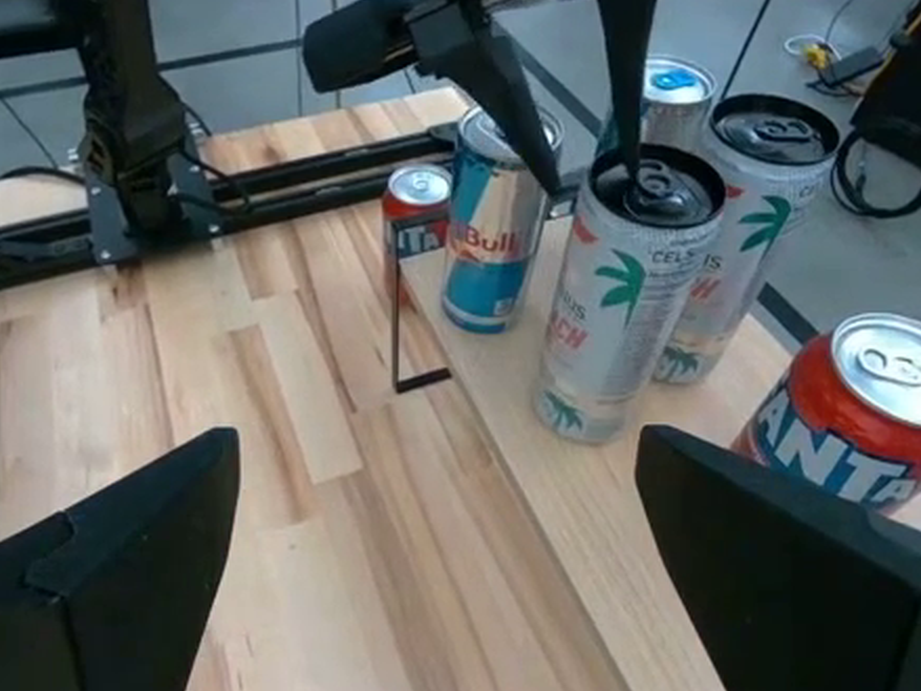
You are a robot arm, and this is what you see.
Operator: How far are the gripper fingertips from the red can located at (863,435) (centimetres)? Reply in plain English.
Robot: The gap from the gripper tips to the red can located at (863,435) is around 21.6 cm.
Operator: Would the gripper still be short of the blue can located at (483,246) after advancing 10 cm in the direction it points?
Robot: yes
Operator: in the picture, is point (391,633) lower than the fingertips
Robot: Yes.
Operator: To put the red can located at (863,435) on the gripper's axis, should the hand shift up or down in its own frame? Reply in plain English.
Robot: For pointing at the red can located at (863,435), the required vertical shift in the gripper's frame is down.
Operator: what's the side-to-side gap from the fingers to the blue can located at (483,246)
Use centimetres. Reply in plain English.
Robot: Seen from the wrist camera, the blue can located at (483,246) is offset from the fingertips by 4.3 cm right.
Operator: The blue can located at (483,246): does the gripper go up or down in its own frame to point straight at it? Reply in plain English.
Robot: For pointing at the blue can located at (483,246), the required vertical shift in the gripper frame is down.
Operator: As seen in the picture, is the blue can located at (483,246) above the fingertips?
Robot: Yes.
